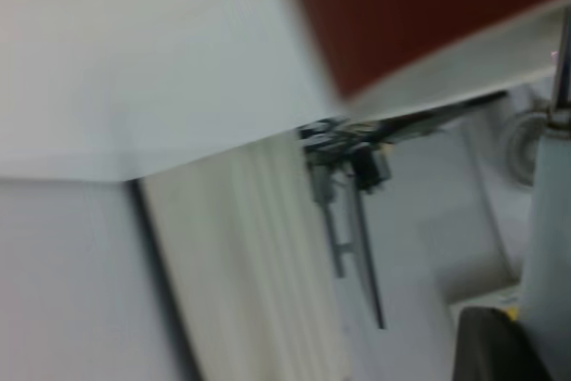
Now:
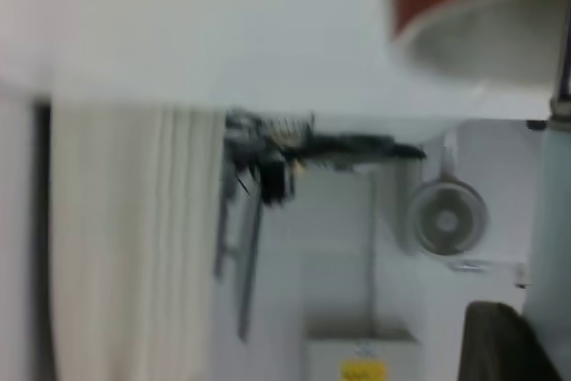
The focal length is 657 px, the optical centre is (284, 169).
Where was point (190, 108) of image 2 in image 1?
[261, 138]
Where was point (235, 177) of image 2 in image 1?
[328, 178]
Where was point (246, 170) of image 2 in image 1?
[336, 168]
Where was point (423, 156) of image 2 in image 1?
[505, 93]
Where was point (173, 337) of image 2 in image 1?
[316, 349]
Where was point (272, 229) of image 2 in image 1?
[380, 210]
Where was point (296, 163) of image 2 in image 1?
[381, 144]
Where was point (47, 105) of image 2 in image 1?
[135, 181]
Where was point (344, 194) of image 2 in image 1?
[439, 154]
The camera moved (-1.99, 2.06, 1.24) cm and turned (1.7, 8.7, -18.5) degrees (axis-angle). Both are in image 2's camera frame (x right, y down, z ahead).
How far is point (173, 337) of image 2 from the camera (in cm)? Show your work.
In image 1: (316, 349)
Lens distortion: small
Corrected for the turn = (316, 349) rotated by (-1.7, -8.7, 18.5) degrees = (154, 357)
Shift in y = 357 - 337 = 20 px
Pixels from centre = 357 - 169 = 188 px
Depth = (focal length * move down - pixels from centre * move ahead) / shift = (657 * 2.06 - 188 * 1.24) / 20 = (1353.42 - 233.12) / 20 = 1120.3 / 20 = 56.0 cm
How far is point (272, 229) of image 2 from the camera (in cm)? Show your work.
In image 1: (380, 210)
Lens distortion: small
Corrected for the turn = (380, 210) rotated by (-1.7, -8.7, 18.5) degrees = (260, 241)
Shift in x = 260 - 272 = -12 px
Pixels from centre = 260 - 284 = -24 px
Depth = (focal length * move right - pixels from centre * move ahead) / shift = (657 * (-1.99) - (-24) * 1.24) / (-12) = (-1307.43 - (-29.76)) / (-12) = -1277.67 / (-12) = 106.5 cm
